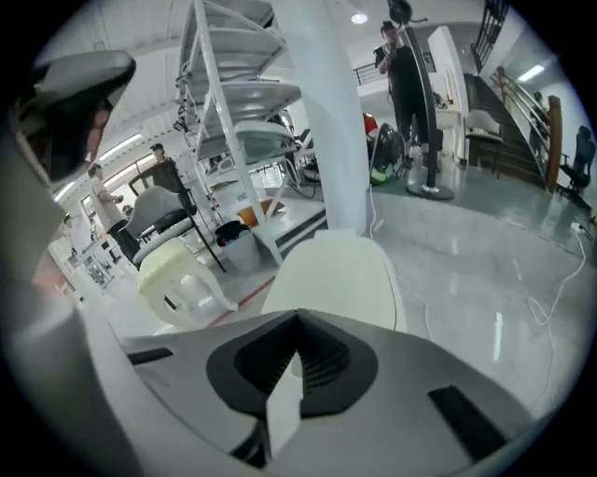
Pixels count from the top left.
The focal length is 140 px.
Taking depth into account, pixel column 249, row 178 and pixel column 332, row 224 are 56.0 cm apart.
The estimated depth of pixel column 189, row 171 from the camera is 338.8 cm.
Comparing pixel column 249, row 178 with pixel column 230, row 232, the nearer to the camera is pixel column 249, row 178.
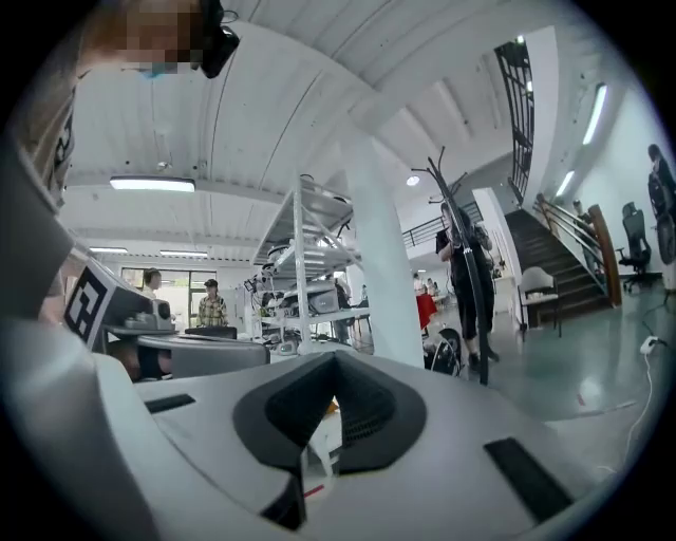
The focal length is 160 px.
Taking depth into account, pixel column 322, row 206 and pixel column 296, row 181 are 30.2 cm apart.
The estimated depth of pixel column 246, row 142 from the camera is 122.4 cm.
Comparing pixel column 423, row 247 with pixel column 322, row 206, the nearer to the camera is pixel column 322, row 206.
